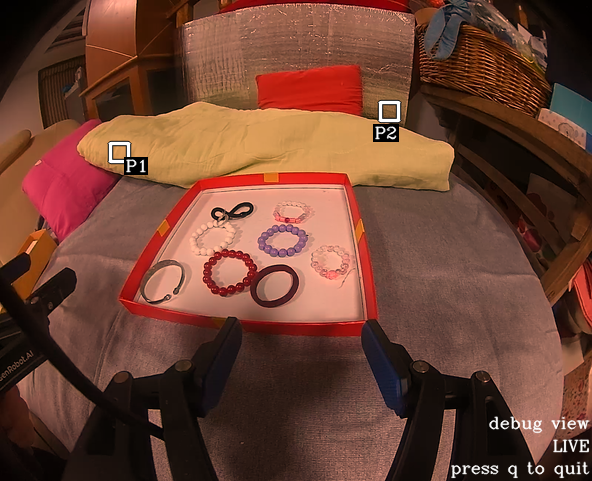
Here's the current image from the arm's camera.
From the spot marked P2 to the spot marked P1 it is 938mm.
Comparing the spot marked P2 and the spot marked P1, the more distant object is the spot marked P2.
